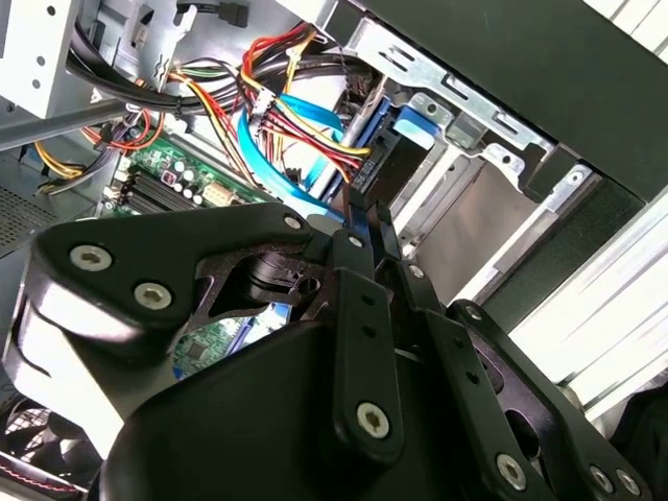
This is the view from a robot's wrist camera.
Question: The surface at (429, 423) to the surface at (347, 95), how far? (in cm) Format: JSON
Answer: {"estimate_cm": 23.7}

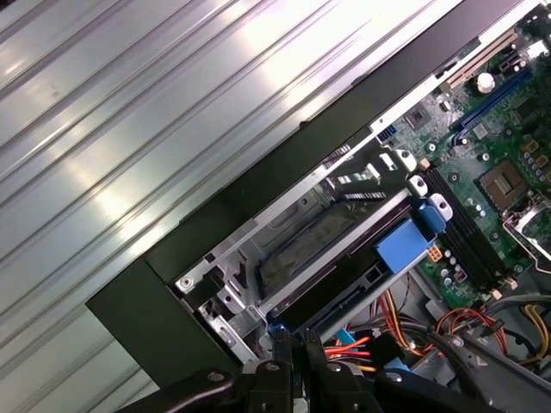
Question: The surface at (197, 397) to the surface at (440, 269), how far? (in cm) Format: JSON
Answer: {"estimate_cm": 30.9}

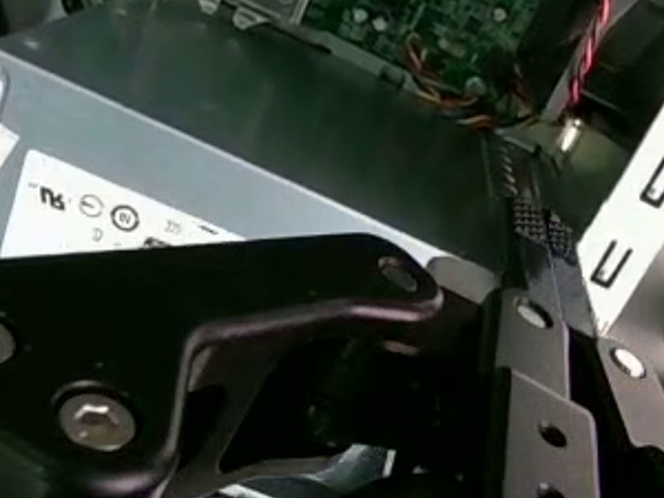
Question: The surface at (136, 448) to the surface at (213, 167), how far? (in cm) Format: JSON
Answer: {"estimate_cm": 14.4}

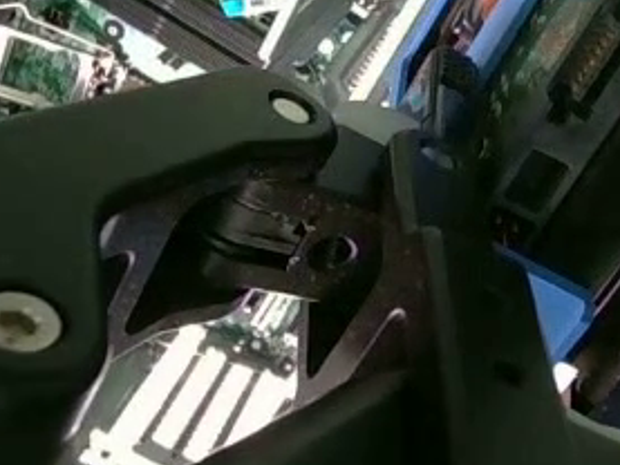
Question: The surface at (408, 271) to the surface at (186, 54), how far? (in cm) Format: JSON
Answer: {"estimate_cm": 41.5}

